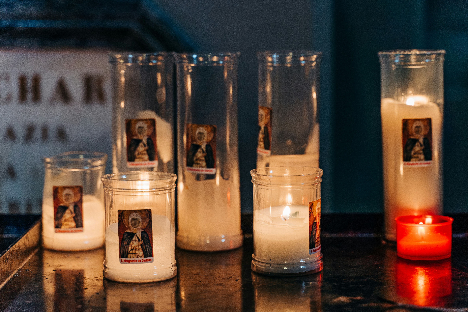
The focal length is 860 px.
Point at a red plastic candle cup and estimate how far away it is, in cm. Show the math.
Pixel: (424, 237)
Endpoints: (396, 236), (451, 237)
Apparent span = √((451 − 396)² + (237 − 236)²) = 55 px
Physical span ≈ 4.9 cm
Depth = focal length × physical span / apparent span = 860 × 4.9 / 55 = 76.6 cm
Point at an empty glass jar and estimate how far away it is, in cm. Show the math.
Pixel: (142, 111)
Endpoints: (141, 53), (143, 169)
Apparent span = √((143 − 141)² + (169 − 53)²) = 116 px
Physical span ≈ 11.1 cm
Depth = focal length × physical span / apparent span = 860 × 11.1 / 116 = 82.3 cm
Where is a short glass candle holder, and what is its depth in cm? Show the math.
Pixel: (139, 227)
Endpoints: (139, 282), (140, 171)
Apparent span = √((140 − 139)² + (282 − 171)²) = 111 px
Physical span ≈ 9.4 cm
Depth = focal length × physical span / apparent span = 860 × 9.4 / 111 = 72.8 cm
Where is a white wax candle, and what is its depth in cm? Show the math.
Pixel: (402, 176)
Endpoints: (395, 239), (411, 96)
Apparent span = √((411 − 395)² + (239 − 96)²) = 144 px
Physical span ≈ 13.6 cm
Depth = focal length × physical span / apparent span = 860 × 13.6 / 144 = 81.2 cm
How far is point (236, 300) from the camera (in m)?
0.692
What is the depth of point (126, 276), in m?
0.731
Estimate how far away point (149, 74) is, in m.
0.820
